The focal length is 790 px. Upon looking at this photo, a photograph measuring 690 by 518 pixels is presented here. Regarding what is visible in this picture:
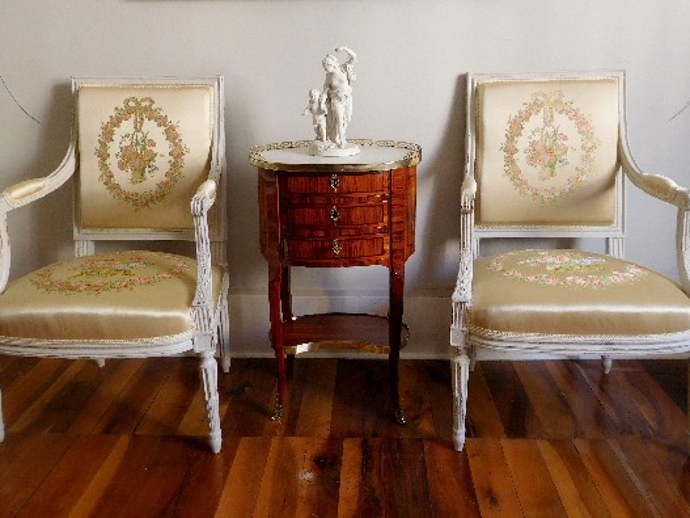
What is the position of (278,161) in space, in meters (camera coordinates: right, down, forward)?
(-0.18, -0.26, 2.14)

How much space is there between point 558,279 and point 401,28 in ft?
3.26

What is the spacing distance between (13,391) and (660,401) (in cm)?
205

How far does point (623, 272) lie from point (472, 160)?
62 cm

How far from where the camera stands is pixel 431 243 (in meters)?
2.71

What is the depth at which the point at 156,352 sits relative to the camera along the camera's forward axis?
2.02m

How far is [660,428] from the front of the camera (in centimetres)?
227

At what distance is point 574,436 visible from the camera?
2.24 m

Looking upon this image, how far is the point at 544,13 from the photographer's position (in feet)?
8.19

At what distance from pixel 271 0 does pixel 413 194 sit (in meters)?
0.81

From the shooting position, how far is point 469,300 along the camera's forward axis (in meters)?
2.03

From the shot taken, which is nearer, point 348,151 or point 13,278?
point 348,151

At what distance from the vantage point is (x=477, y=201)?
2.48 m

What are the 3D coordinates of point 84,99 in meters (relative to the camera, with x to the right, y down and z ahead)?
(-0.82, -0.51, 2.48)

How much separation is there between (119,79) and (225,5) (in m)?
0.42

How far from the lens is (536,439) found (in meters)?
2.22

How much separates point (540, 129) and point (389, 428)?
102 cm

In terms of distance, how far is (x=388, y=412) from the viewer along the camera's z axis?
239 centimetres

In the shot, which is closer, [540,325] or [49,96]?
[540,325]

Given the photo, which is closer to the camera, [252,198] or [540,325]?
[540,325]

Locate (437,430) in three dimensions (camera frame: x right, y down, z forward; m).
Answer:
(0.27, 0.50, 2.28)
